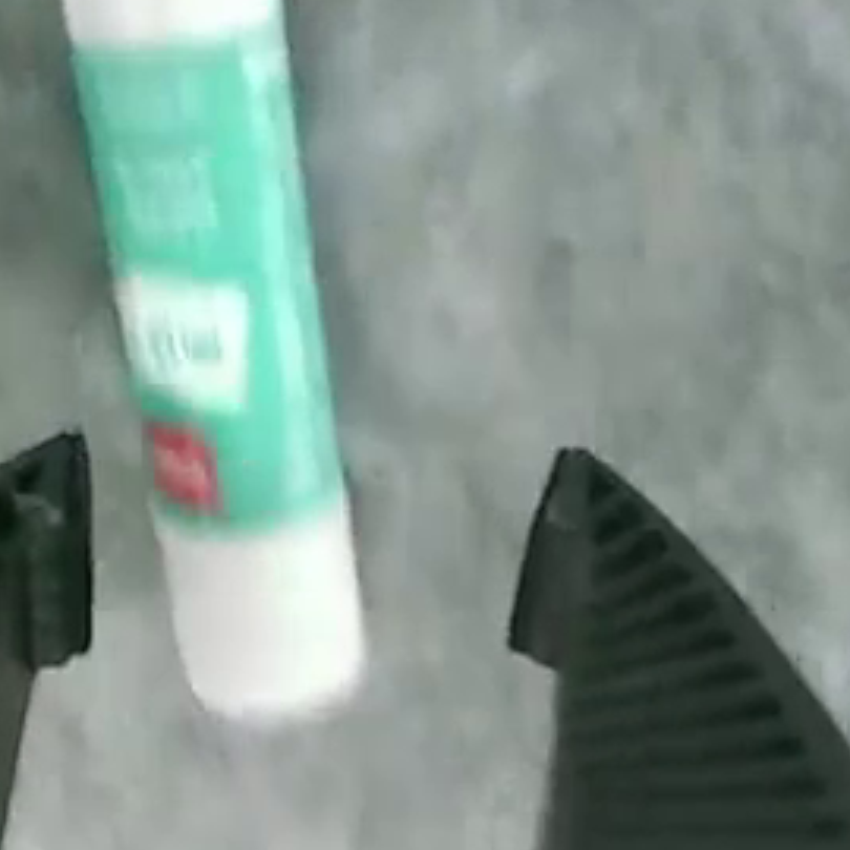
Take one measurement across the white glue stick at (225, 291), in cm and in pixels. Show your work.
True span ≈ 1.9 cm
Edge pixels: (117, 310), (313, 276)
Span in the image = sqrt((313 - 117)^2 + (310 - 276)^2) = 199 px
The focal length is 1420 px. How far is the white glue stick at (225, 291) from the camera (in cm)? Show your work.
Depth = focal length * true span / span in the image = 1420 * 1.9 / 199 = 13.6 cm
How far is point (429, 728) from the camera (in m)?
0.168
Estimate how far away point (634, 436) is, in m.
0.159
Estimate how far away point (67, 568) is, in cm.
12.1
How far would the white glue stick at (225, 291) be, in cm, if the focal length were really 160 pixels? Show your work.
Depth = focal length * true span / span in the image = 160 * 1.9 / 199 = 1.5 cm
